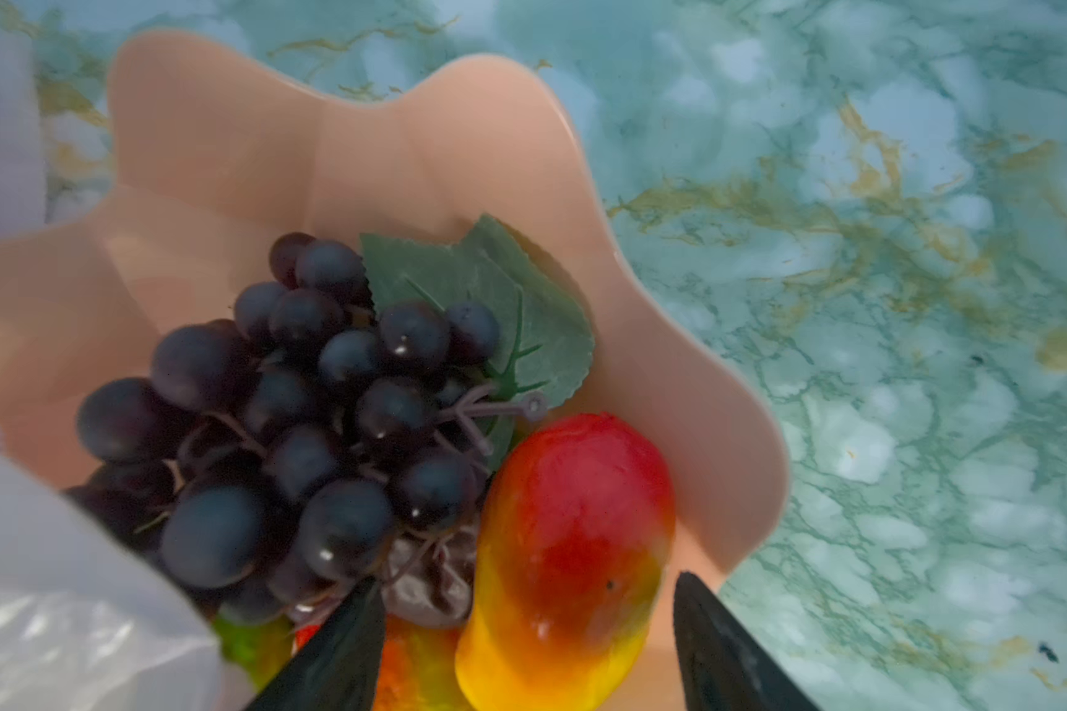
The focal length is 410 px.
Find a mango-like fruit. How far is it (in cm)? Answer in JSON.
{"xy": [577, 519], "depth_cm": 9.1}
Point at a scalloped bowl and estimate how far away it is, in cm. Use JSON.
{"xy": [247, 158], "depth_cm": 12.5}
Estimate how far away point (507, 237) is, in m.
0.116
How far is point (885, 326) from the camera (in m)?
0.148
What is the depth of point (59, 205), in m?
0.190
